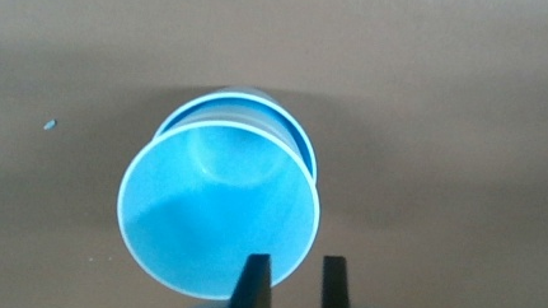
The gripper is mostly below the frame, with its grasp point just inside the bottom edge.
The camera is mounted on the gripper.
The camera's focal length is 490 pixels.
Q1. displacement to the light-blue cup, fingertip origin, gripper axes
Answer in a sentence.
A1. In gripper coordinates, the offset from the fingertips to the light-blue cup is 5.0 cm to the left, 1.1 cm up and 11.3 cm forward.

